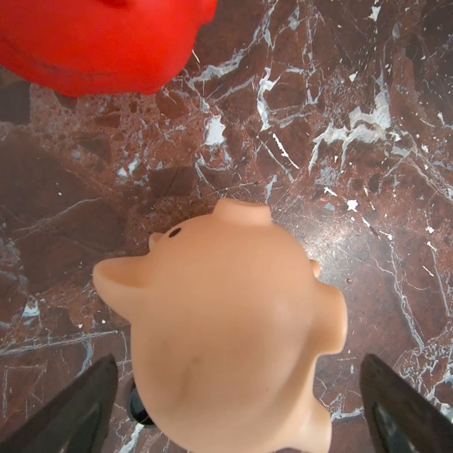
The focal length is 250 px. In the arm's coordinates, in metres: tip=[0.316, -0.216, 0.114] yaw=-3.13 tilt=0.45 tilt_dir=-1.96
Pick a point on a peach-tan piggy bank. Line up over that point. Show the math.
Peach-tan piggy bank: at (227, 305)
Where the gripper would land: (235, 362)
Gap right in the image ≈ -0.003 m
Gap up in the image ≈ 0.019 m
Image right, in the arm's axes = (cos(yaw), sin(yaw)) = (cos(-3.13), sin(-3.13)) = (-1.000, -0.012)
Image up, in the arm's axes = (-sin(yaw), cos(yaw)) = (0.012, -1.000)
Move = gap right × image right + gap up × image up = -0.003 × (-1.000, -0.012) + 0.019 × (0.012, -1.000) = (0.003, -0.019) m
Target = tip + move = (0.316, -0.216) + (0.003, -0.019) = (0.319, -0.235) m
Length of the move = √(0.003² + (-0.019)²) = 0.019 m
Lined up already (within 0.02 m)? 0.019 < 0.02, so yes
